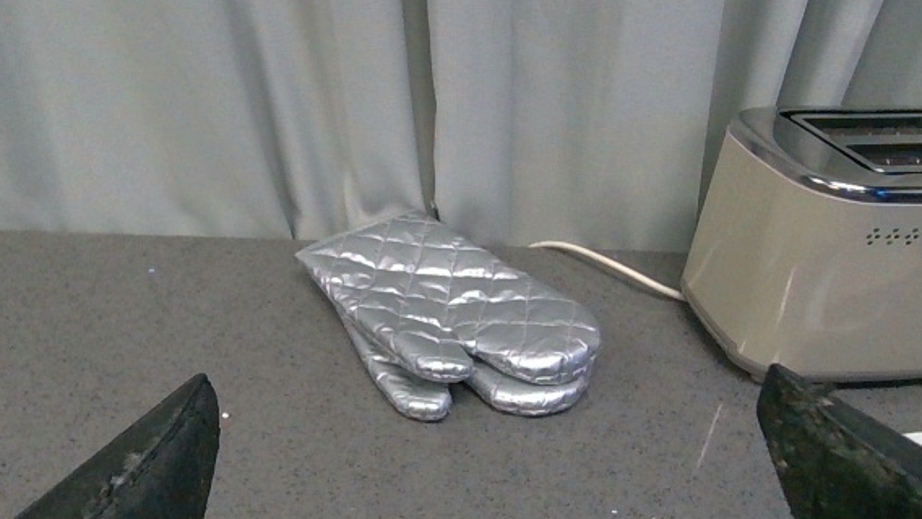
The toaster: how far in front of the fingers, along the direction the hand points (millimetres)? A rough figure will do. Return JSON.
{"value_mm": 312}

